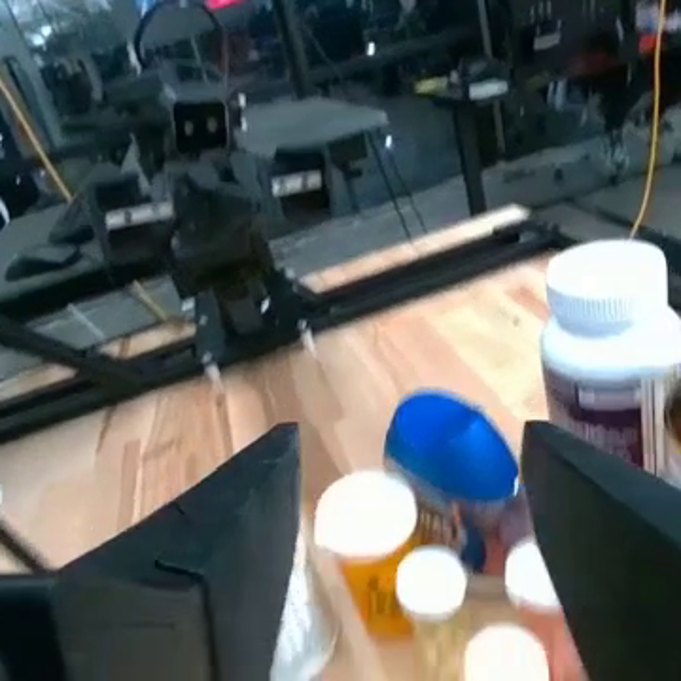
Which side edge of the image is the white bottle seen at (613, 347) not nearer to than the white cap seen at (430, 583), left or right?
left
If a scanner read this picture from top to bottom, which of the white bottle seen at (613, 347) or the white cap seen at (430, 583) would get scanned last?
the white cap
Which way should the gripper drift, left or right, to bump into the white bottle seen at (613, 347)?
right
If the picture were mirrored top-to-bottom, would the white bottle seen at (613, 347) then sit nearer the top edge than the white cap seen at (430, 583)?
no
